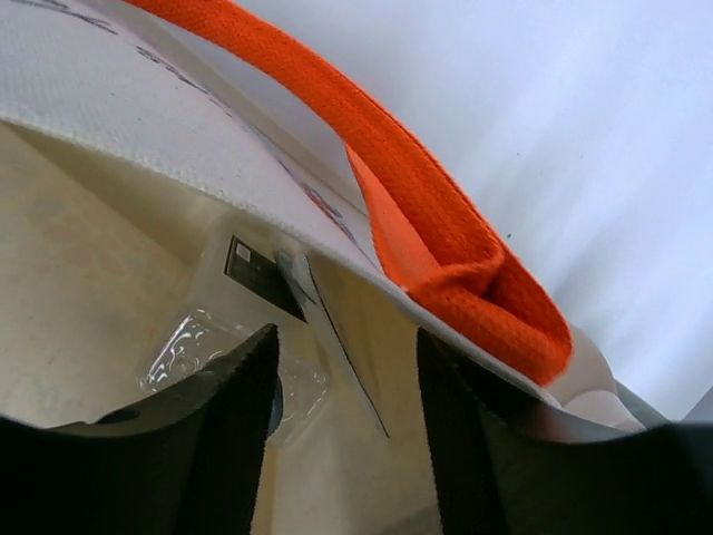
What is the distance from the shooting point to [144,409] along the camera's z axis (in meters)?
0.079

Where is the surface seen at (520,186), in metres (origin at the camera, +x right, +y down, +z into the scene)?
(0.132, -0.068, 0.348)

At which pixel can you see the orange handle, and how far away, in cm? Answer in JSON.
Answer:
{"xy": [446, 223], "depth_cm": 10.8}

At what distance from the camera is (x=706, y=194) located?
1.268ft

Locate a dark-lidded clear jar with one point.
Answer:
[203,342]

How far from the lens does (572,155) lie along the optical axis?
348 millimetres

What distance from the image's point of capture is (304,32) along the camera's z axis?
280mm

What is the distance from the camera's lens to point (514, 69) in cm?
31.5

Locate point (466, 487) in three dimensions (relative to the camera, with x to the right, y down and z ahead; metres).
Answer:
(0.022, 0.044, 0.088)

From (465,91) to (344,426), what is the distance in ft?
0.820

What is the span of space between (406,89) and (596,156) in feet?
0.561

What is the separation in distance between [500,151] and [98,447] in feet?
1.110

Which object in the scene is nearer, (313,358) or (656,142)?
(313,358)

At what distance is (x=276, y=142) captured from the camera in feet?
0.989

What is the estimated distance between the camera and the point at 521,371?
0.303ft

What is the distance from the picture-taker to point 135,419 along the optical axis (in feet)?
0.237

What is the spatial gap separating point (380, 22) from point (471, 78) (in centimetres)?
7.6

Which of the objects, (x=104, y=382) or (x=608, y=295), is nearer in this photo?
(x=104, y=382)

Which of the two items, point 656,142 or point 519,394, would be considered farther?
point 656,142
